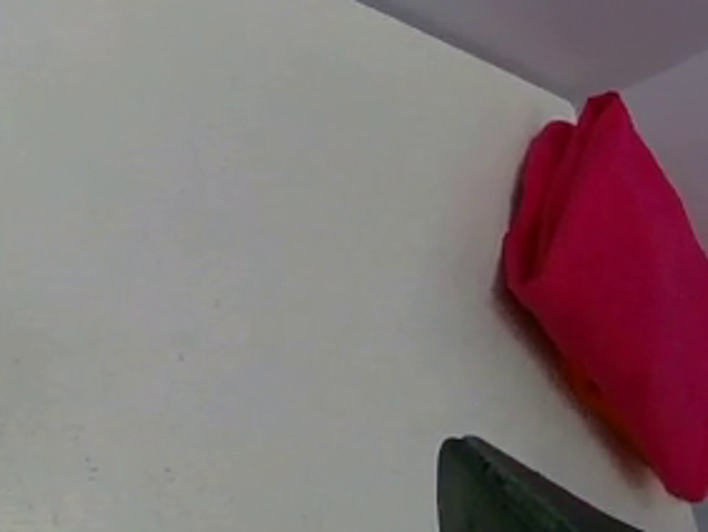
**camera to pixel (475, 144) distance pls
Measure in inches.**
27.7 in

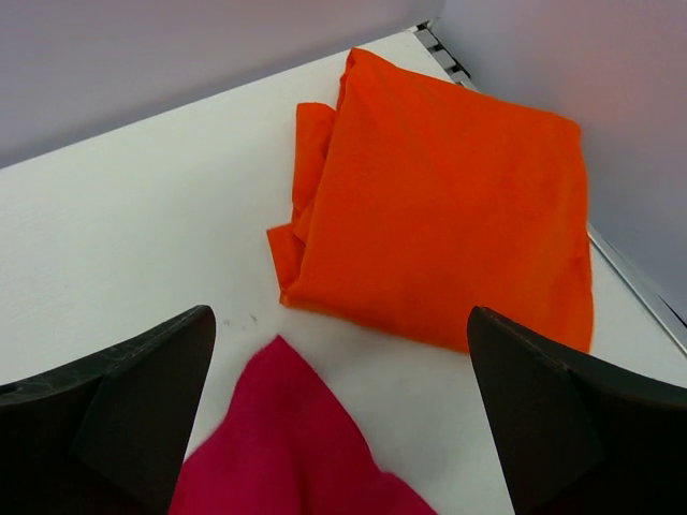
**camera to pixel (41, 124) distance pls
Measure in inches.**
10.9 in

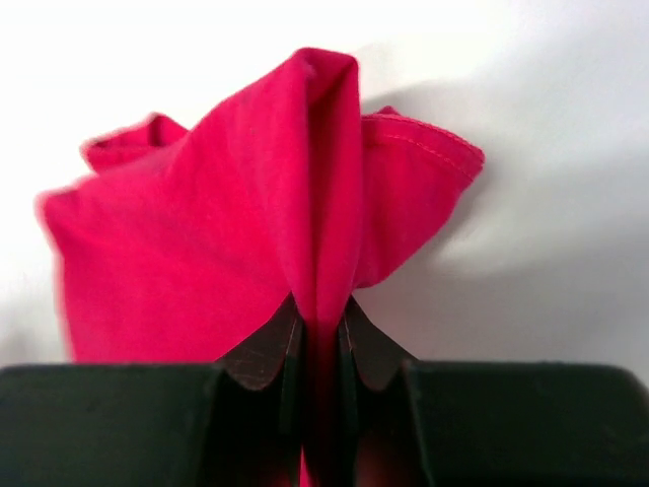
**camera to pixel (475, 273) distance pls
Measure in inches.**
6.5 in

